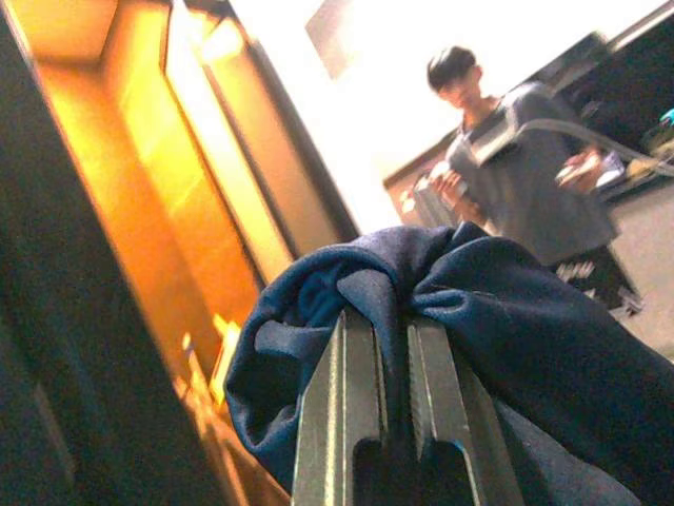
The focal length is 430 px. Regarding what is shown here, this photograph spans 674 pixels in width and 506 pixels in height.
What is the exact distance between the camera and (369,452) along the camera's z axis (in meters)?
0.068

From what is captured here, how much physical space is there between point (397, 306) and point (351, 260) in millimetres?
19

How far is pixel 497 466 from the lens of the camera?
66mm

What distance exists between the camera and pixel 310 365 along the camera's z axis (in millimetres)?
96

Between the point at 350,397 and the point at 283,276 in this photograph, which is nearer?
the point at 350,397

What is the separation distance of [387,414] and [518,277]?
0.053 m

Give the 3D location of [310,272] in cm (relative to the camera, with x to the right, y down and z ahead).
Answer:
(-0.7, 0.6, 11.2)

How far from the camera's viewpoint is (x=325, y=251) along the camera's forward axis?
11.0 cm

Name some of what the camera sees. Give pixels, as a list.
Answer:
- person [515,158]

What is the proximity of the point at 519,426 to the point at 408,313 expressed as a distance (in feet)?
0.100

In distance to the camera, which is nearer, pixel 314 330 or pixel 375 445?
pixel 375 445

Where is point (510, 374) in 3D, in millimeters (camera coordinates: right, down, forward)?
(35, 25, 85)

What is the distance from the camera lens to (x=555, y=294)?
0.105m

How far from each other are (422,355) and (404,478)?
2.1 cm

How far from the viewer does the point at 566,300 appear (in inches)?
4.05

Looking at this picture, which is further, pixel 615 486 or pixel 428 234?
pixel 428 234

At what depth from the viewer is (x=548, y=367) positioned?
0.089 m

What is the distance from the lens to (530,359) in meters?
0.088
